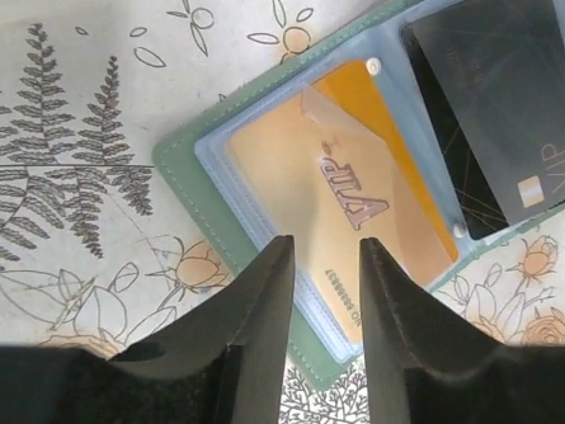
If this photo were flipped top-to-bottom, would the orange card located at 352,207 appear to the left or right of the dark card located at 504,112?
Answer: left
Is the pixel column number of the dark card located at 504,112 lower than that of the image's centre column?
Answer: no
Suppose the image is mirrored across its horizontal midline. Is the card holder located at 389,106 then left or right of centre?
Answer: right
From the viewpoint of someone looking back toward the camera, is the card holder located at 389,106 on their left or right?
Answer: left
